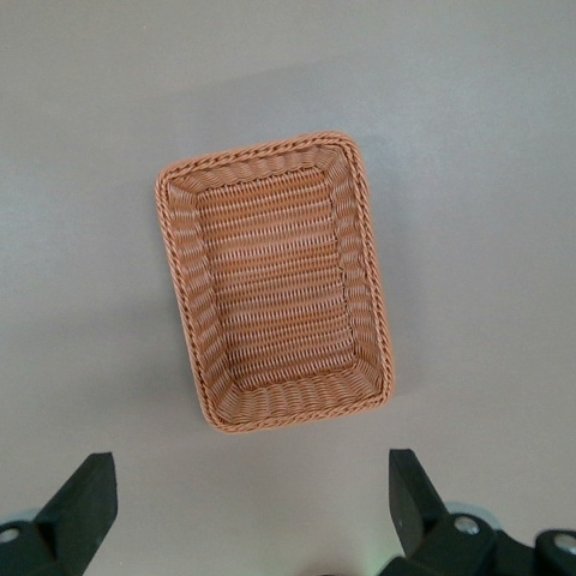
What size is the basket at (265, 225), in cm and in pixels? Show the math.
Physical size ≈ 33.8 cm
Edge pixels: (252, 147), (308, 420)
Size in pixels = √((308 - 252)² + (420 - 147)²) = 279 px
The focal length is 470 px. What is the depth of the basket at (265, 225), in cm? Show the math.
Distance from the camera = focal length · physical size / size in pixels = 470 · 33.8 / 279 = 56.9 cm
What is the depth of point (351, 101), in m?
0.579
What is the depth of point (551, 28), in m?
0.560
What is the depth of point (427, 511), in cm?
11.3
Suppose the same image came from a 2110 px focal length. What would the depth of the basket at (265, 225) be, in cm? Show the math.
Distance from the camera = focal length · physical size / size in pixels = 2110 · 33.8 / 279 = 255.6 cm
